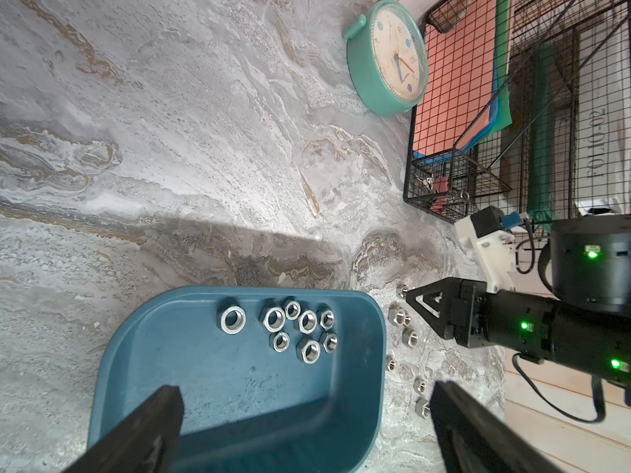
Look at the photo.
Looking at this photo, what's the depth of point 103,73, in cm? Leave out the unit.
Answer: 19.8
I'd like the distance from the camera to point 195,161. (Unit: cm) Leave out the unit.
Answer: 23.4
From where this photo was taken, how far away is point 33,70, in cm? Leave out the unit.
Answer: 17.5
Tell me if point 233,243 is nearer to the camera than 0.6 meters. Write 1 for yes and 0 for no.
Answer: 1
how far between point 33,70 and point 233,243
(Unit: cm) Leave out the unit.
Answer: 17.7
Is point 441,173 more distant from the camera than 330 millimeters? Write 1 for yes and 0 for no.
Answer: 1
